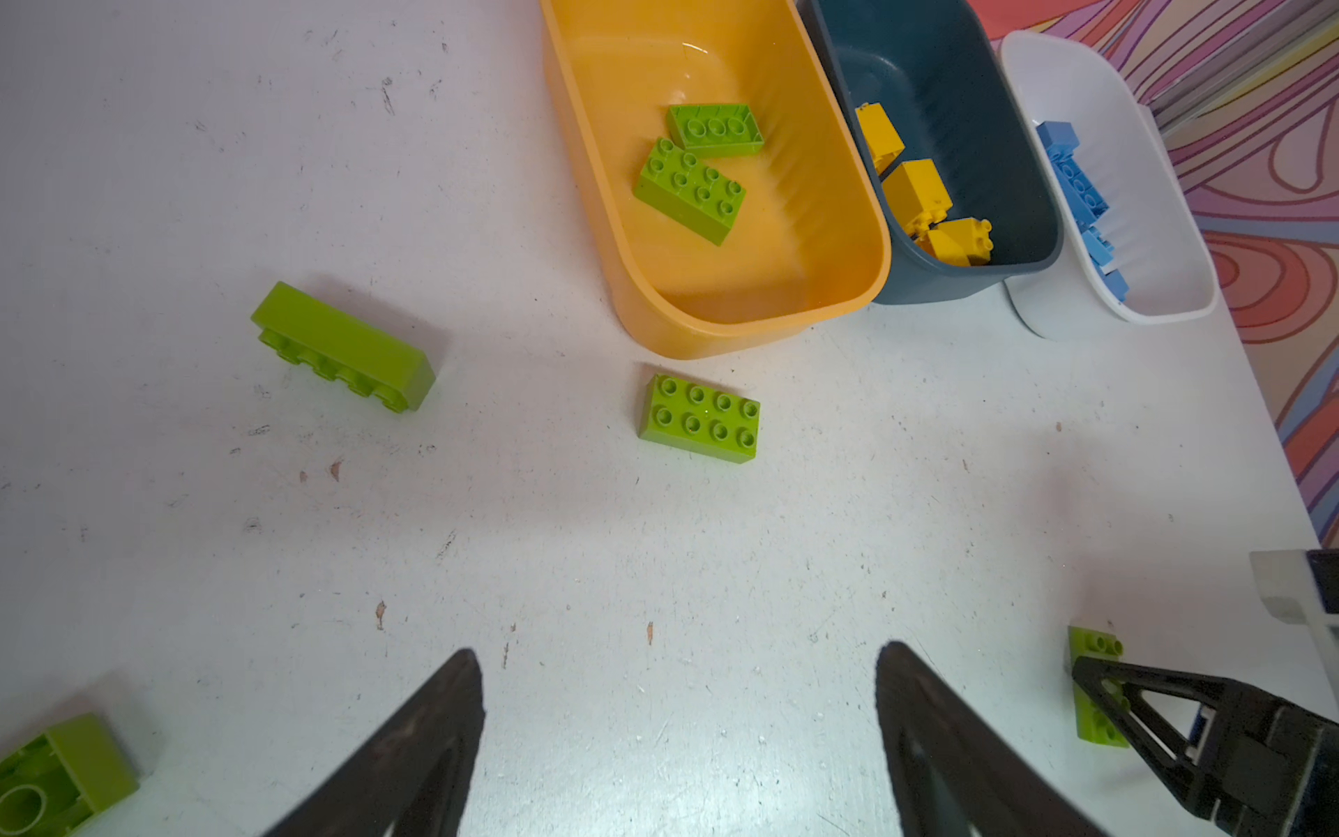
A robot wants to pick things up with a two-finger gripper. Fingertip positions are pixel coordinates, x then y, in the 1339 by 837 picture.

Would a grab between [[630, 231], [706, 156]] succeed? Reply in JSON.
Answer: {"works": true}

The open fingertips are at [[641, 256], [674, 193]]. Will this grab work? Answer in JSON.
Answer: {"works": false, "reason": "finger_hits_object"}

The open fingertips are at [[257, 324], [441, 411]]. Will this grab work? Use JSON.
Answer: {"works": true}

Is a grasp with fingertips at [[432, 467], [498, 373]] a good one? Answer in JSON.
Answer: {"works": false, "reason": "misses"}

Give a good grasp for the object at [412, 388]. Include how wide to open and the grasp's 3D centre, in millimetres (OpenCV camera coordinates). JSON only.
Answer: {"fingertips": [[325, 409], [384, 322]], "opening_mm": 46, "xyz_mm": [-150, -21, 220]}

